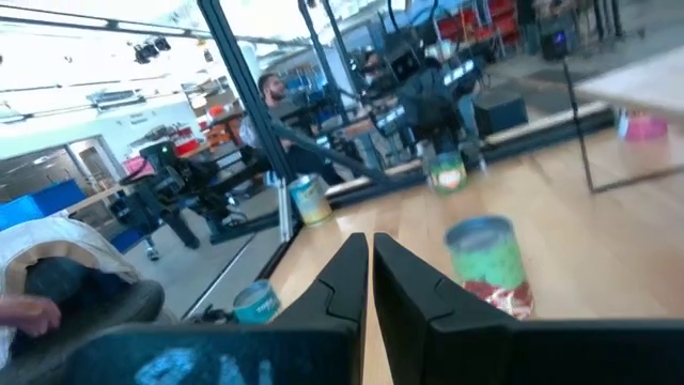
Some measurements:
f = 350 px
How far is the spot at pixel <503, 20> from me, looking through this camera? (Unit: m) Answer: 4.158 metres, roughly.
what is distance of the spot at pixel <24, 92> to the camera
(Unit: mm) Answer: Roughly 3618 millimetres from the viewpoint.
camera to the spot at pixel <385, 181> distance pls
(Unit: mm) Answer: Looks like 774 millimetres.
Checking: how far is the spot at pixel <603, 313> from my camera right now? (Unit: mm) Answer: Depth: 287 millimetres.
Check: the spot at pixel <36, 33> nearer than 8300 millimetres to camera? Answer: yep
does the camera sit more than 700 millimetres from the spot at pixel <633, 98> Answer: nope
